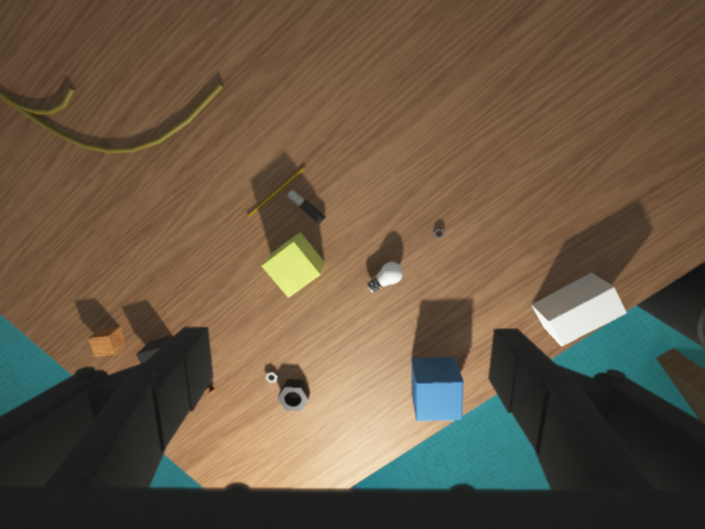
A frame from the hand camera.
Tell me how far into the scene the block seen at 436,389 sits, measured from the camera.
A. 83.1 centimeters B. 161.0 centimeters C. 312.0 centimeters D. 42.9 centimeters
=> D
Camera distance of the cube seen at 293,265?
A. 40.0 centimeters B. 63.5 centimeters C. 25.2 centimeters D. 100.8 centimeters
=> A
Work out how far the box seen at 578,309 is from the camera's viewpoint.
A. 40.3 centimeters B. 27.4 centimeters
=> A
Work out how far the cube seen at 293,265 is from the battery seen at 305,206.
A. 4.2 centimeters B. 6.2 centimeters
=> B
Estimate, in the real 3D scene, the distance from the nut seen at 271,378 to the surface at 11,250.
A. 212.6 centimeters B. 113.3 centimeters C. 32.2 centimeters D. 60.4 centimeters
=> C
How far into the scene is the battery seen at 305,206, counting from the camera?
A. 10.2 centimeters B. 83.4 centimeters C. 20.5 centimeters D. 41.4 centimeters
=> D
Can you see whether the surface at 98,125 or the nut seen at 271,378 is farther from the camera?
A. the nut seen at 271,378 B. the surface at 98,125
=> A
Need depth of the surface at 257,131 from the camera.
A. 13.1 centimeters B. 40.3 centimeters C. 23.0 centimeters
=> B
